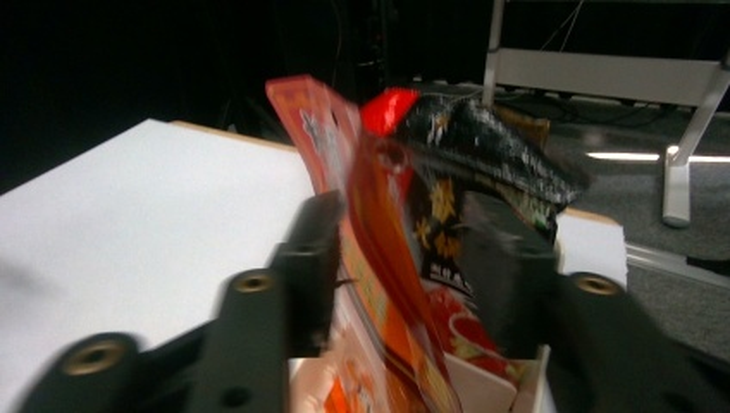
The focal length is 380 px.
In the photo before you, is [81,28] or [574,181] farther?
[81,28]

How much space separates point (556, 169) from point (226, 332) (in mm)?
138

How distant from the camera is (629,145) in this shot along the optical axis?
1.619 metres

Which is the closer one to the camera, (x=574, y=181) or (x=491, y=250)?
(x=491, y=250)

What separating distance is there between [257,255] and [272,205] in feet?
0.285

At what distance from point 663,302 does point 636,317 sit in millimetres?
1277

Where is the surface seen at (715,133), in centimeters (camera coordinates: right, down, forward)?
(153.2, -31.7, 162.4)

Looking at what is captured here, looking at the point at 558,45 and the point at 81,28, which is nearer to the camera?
the point at 81,28

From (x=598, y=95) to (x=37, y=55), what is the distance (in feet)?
6.230

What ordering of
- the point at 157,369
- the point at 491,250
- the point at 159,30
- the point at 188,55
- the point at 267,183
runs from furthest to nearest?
the point at 188,55 > the point at 159,30 > the point at 267,183 > the point at 491,250 > the point at 157,369

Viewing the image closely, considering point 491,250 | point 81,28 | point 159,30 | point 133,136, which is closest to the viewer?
point 491,250

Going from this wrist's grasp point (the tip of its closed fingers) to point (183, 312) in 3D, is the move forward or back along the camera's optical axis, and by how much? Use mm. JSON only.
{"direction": "forward", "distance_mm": 252}

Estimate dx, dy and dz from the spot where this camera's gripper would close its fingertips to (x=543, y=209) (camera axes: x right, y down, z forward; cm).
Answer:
(6.1, -0.5, 3.4)

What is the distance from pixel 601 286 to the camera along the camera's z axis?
68 mm

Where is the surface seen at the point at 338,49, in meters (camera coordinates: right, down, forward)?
(-0.107, -0.649, 1.544)

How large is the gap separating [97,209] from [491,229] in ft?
1.910

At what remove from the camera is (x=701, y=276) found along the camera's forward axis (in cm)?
108.1

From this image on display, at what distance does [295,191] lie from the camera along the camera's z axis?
500mm

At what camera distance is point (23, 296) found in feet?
1.310

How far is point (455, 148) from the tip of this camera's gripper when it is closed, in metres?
0.067

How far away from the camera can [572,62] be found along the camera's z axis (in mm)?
1433

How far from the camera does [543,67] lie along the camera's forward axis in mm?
1500

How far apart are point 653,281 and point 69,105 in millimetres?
1848

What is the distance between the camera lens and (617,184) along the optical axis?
4.704 feet

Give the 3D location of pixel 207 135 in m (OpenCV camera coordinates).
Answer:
(-0.274, -0.124, 0.653)

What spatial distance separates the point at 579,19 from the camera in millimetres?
1583

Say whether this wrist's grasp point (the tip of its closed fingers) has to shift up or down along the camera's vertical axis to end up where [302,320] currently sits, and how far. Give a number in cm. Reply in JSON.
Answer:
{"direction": "down", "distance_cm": 1.7}
